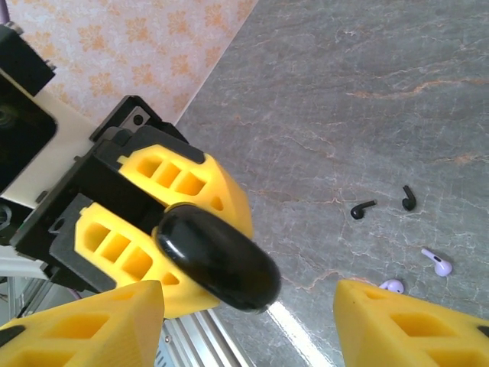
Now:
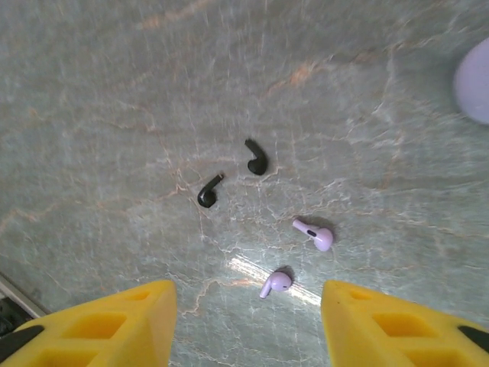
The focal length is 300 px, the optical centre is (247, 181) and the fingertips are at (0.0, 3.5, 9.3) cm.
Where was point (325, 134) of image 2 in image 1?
[468, 201]
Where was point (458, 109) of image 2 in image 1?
out of view
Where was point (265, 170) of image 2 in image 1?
[412, 209]
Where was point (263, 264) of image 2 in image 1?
[383, 272]
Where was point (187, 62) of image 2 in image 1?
[377, 125]
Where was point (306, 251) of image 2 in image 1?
[423, 274]
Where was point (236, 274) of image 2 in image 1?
[357, 272]
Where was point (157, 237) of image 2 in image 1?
[300, 227]
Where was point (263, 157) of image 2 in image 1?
[413, 200]
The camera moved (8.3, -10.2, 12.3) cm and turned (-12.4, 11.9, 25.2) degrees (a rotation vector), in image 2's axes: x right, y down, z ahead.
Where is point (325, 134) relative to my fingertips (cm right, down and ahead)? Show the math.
Same point in image 1: (468, 201)
Lens distortion: small
Corrected for the turn = (468, 201) rotated by (12.4, -11.9, -25.2) degrees = (367, 63)
Shift in y = 63 - 134 = -71 px
Pixels from centre = 63 - 181 = -118 px
Depth = (focal length * move down - pixels from centre * move ahead) / shift = (300 * (-10.2) - (-118) * 12.3) / (-71) = (-3060 - (-1451.4)) / (-71) = -1608.6 / (-71) = 22.7 cm
Right of the camera = (x - centre x) * depth / focal length = (325 - 247) * 22.7 / 300 = 5.9 cm
Down from the camera = (y - centre y) * depth / focal length = (134 - 181) * 22.7 / 300 = -3.6 cm
From the fingertips = (right, down, depth) - fingertips = (5.9, -3.6, 22.7) - (0.0, 3.5, 9.3) = (5.9, -7.1, 13.4) cm
Between the fingers? no
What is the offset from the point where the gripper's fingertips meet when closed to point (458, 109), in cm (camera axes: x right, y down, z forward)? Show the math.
Same point in image 1: out of view, so can't triangulate
Estimated depth ≈ 17.9 cm
Right of the camera ≈ 12.8 cm
Down from the camera ≈ -4.3 cm
From the fingertips = (right, down, depth) - fingertips = (12.8, -4.3, 17.9) - (0.0, 3.5, 9.3) = (12.8, -7.8, 8.6) cm
Between the fingers? no
